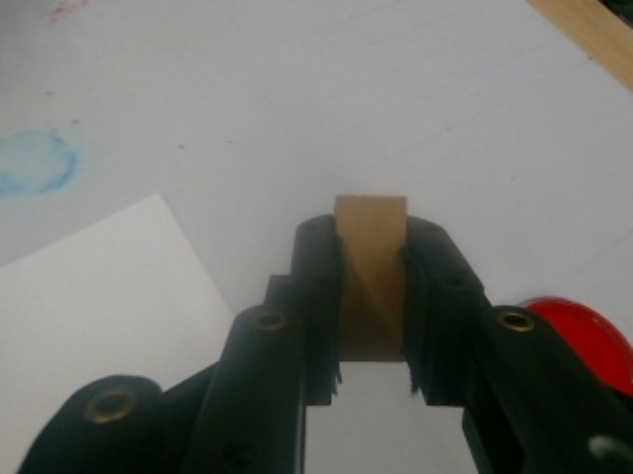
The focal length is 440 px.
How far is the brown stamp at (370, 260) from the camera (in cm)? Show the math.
Actual size ≈ 3.6 cm
Edge pixels: (370, 195), (370, 360)
Size in the image = 360 - 195 = 165 px
Distance from the camera = focal length × actual size / size in the image = 440 × 3.6 / 165 = 9.6 cm
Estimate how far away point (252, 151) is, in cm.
26.6
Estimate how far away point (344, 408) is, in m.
0.21
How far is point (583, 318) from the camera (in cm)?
22.6
